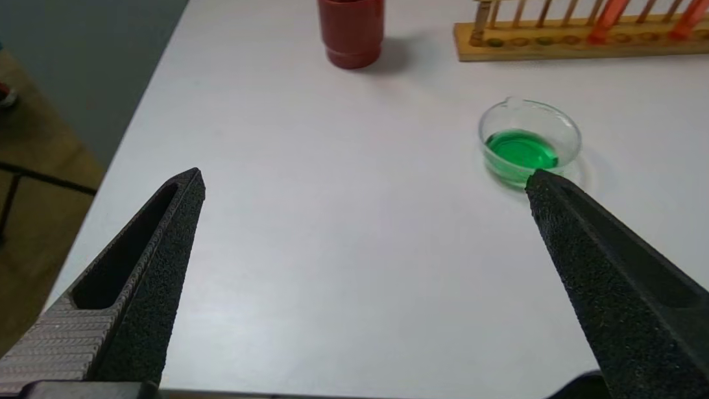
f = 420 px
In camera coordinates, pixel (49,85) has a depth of 87 cm.
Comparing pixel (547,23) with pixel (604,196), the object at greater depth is pixel (547,23).
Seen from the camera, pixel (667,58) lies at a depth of 50 cm.
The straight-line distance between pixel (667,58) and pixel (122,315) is 62 cm.
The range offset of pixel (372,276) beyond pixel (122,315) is 28 cm.
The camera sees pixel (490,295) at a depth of 34 cm.
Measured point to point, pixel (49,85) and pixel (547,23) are 97 cm apart.
